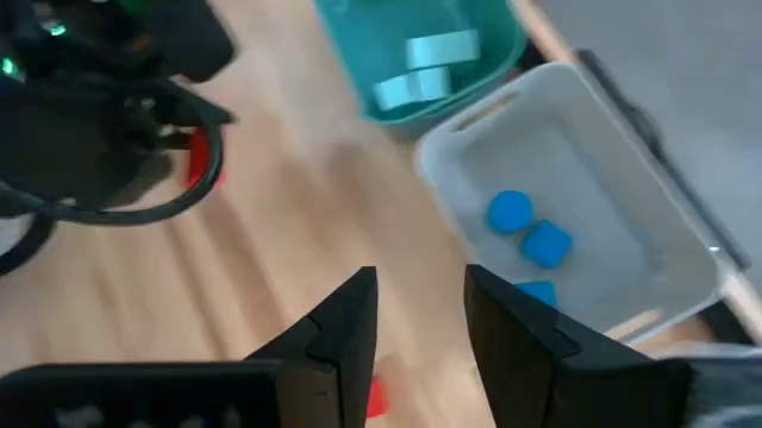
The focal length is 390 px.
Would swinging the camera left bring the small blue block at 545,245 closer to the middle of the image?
No
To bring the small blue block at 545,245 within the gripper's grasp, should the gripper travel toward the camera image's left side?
No
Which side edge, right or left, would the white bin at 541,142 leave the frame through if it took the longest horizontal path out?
Left
